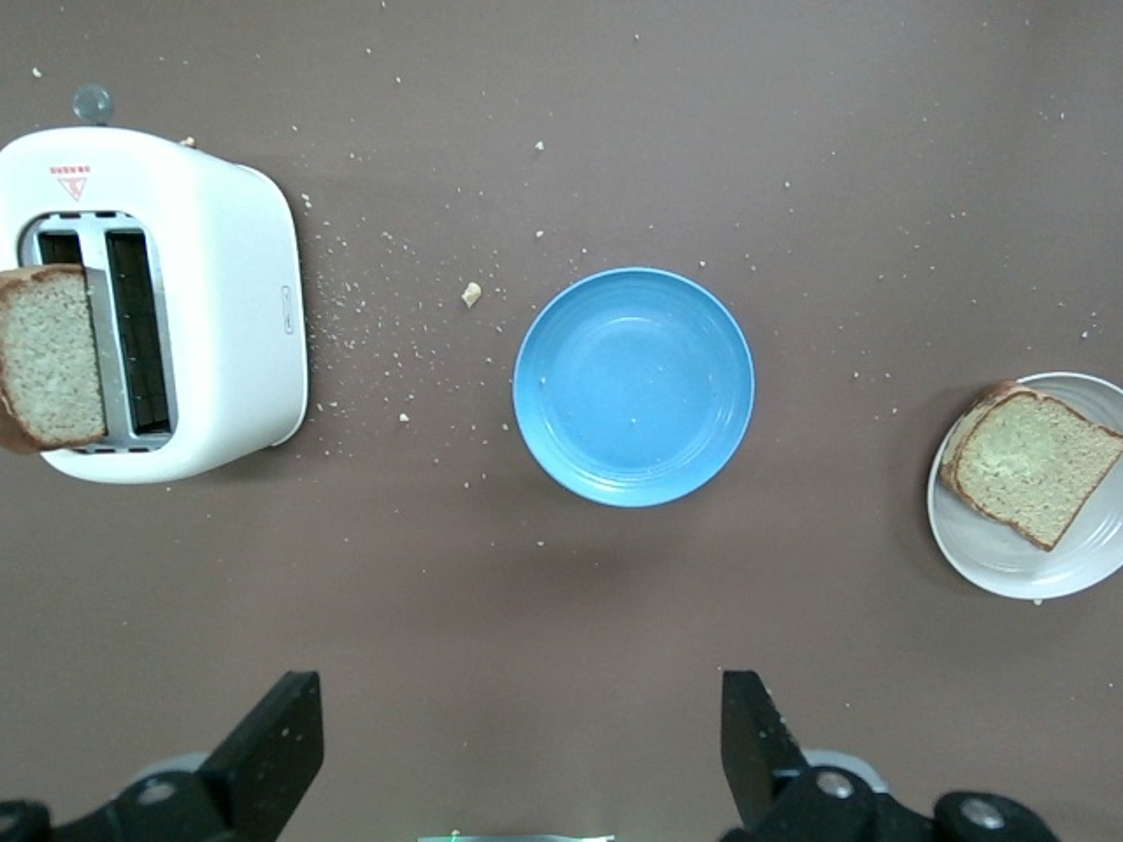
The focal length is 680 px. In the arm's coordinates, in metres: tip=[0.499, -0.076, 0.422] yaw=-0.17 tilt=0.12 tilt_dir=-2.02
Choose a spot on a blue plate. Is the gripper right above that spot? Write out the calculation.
Blue plate: pixel (634, 369)
Going straight down, the gripper lands at: (571, 398)
Error right in the picture ≈ 0.054 m
Error up in the picture ≈ 0.023 m
Picture right, in the arm's axes = (cos(yaw), sin(yaw)) = (cos(-0.17), sin(-0.17)) = (0.986, -0.169)
Picture up, in the arm's axes = (-sin(yaw), cos(yaw)) = (0.169, 0.986)
Move = error right · picture right + error up · picture up = 0.054 · (0.986, -0.169) + 0.023 · (0.169, 0.986) = (0.057, 0.014) m
Target = tip + move = (0.499, -0.076) + (0.057, 0.014) = (0.556, -0.062) m
Distance to move = √(0.057² + 0.014²) = 0.059 m
Lined up (within 0.02 m)? 0.059 ≥ 0.02, so no
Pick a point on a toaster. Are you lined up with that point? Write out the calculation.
Toaster: pixel (181, 235)
Going straight down, the gripper lands at: (571, 398)
Error right in the picture ≈ -0.232 m
Error up in the picture ≈ 0.131 m
Picture right, in the arm's axes = (cos(yaw), sin(yaw)) = (cos(-0.17), sin(-0.17)) = (0.986, -0.169)
Picture up, in the arm's axes = (-sin(yaw), cos(yaw)) = (0.169, 0.986)
Move = error right · picture right + error up · picture up = -0.232 · (0.986, -0.169) + 0.131 · (0.169, 0.986) = (-0.207, 0.168) m
Target = tip + move = (0.499, -0.076) + (-0.207, 0.168) = (0.292, 0.092) m
Distance to move = √((-0.207)² + 0.168²) = 0.267 m
Lined up (within 0.02 m)? 0.267 ≥ 0.02, so no
